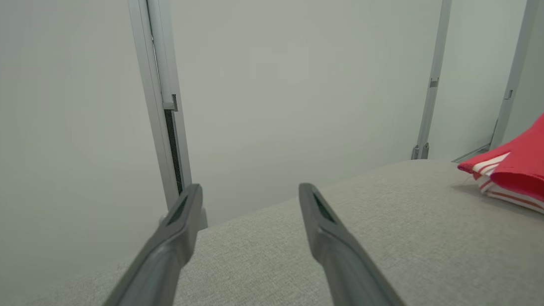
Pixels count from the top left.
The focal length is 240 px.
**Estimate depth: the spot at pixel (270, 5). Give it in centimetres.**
58.8 centimetres

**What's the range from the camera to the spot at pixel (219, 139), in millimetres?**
595 millimetres

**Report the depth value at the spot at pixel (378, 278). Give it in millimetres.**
65 millimetres

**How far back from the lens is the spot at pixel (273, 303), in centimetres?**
17.6 centimetres

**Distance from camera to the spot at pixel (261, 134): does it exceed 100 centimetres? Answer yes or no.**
no

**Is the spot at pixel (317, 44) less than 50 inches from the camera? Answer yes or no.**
yes

